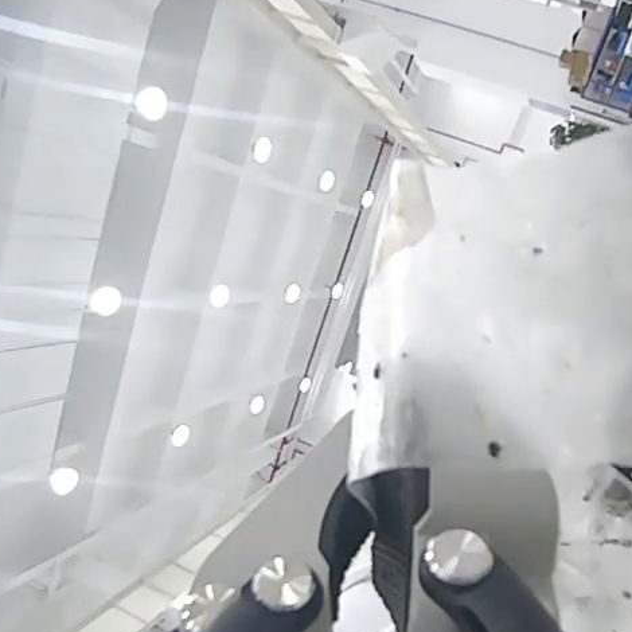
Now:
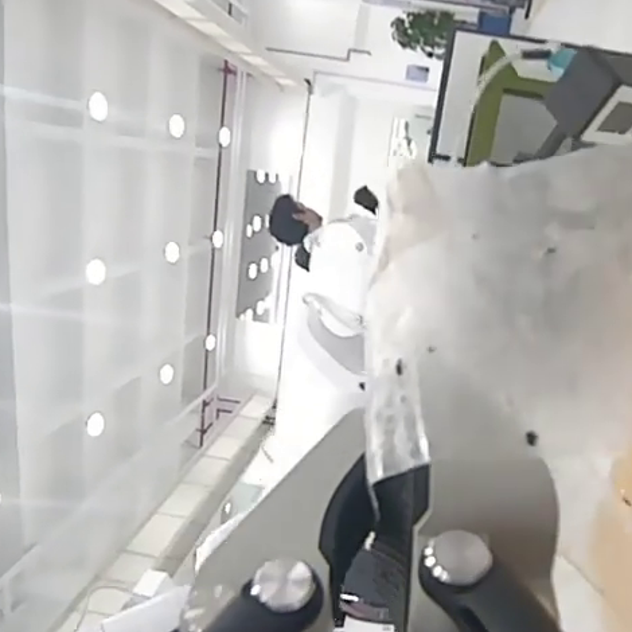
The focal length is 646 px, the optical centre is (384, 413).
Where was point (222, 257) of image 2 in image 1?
[336, 308]
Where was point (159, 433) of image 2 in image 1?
[235, 458]
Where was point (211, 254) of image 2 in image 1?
[327, 303]
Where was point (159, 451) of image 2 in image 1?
[229, 472]
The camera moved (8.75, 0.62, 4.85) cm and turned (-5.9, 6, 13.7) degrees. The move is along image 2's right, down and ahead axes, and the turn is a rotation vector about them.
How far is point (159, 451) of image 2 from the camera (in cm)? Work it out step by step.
In image 1: (229, 472)
Lens distortion: small
With the camera's turn undone = (229, 472) rotated by (5.9, -6, -13.7) degrees = (168, 451)
Parallax in x = 168 − 159 = 9 px, too small to triangulate
Depth ≈ 681.1 cm
